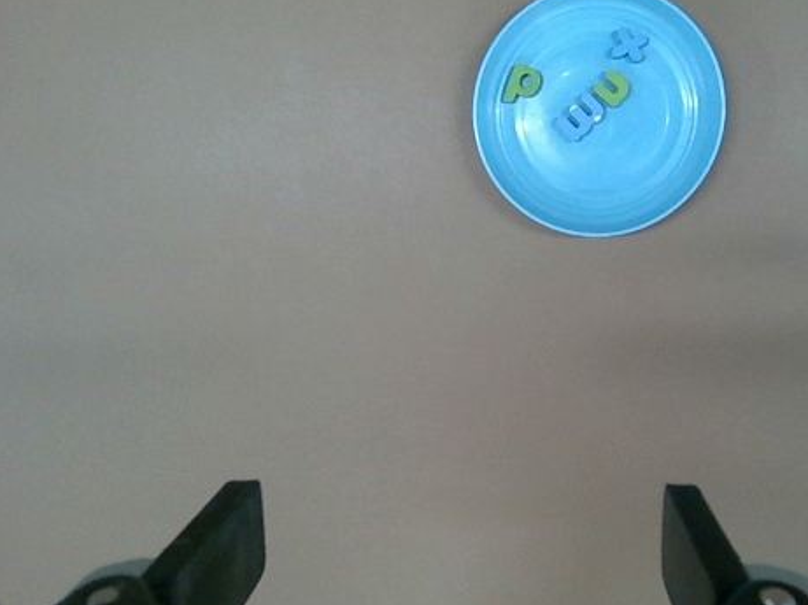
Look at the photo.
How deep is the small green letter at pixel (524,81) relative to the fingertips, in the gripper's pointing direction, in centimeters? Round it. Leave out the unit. 41
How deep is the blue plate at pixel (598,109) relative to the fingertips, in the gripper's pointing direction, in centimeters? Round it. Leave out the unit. 41
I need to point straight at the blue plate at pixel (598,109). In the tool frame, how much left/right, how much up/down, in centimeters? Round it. 9 to the right, 16 up
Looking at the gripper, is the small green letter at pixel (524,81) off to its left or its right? right
